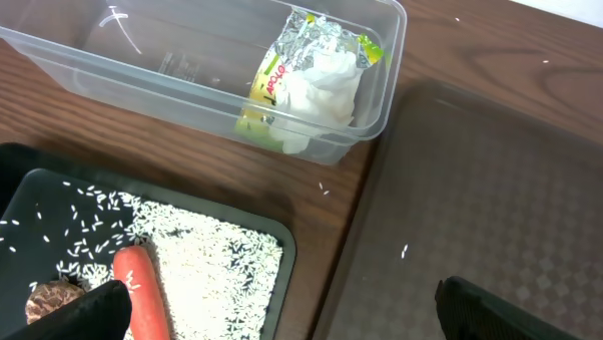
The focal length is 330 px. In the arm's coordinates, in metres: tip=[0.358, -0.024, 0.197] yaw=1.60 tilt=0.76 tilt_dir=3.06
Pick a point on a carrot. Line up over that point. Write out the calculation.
Carrot: at (134, 272)
Spot straight below the gripper: (259, 286)
Offset right in the image ≈ -0.100 m
Offset up in the image ≈ 0.011 m
Image right, in the arm's axes = (cos(yaw), sin(yaw)) = (cos(1.60), sin(1.60)) = (-0.029, 1.000)
Image up, in the arm's axes = (-sin(yaw), cos(yaw)) = (-1.000, -0.029)
Move = offset right * image right + offset up * image up = -0.100 * (-0.029, 1.000) + 0.011 * (-1.000, -0.029) = (-0.008, -0.100) m
New position = tip + move = (0.358, -0.024) + (-0.008, -0.100) = (0.350, -0.124) m
Distance to move = sqrt((-0.008)^2 + (-0.100)^2) = 0.100 m
Lined up to begin with (within 0.02 m)? 0.100 >= 0.02, so no
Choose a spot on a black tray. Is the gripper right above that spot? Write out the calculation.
Black tray: at (7, 191)
Spot straight below the gripper: (259, 286)
Offset right in the image ≈ -0.225 m
Offset up in the image ≈ 0.080 m
Image right, in the arm's axes = (cos(yaw), sin(yaw)) = (cos(1.60), sin(1.60)) = (-0.029, 1.000)
Image up, in the arm's axes = (-sin(yaw), cos(yaw)) = (-1.000, -0.029)
Move = offset right * image right + offset up * image up = -0.225 * (-0.029, 1.000) + 0.080 * (-1.000, -0.029) = (-0.073, -0.227) m
New position = tip + move = (0.358, -0.024) + (-0.073, -0.227) = (0.285, -0.251) m
Distance to move = sqrt((-0.073)^2 + (-0.227)^2) = 0.238 m
Lined up (within 0.02 m)? 0.238 >= 0.02, so no
